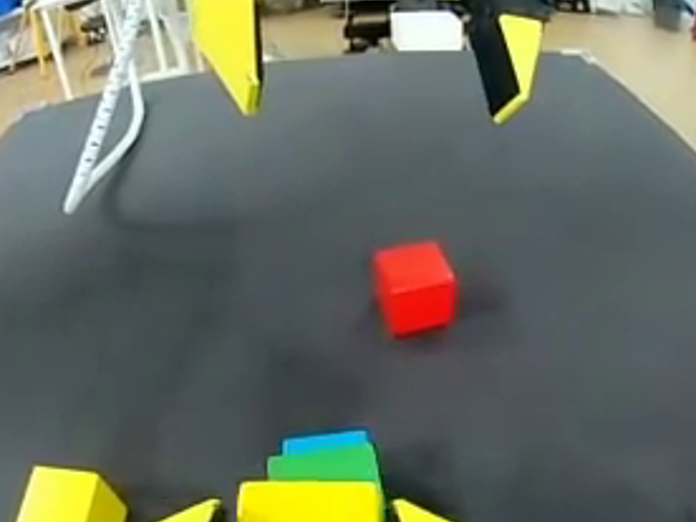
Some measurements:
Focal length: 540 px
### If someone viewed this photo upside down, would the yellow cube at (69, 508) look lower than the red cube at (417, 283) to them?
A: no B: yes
A: no

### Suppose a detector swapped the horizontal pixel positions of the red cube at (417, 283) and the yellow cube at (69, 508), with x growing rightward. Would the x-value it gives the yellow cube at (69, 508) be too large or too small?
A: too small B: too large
B: too large

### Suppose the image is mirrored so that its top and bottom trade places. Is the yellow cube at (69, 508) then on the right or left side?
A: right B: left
B: left

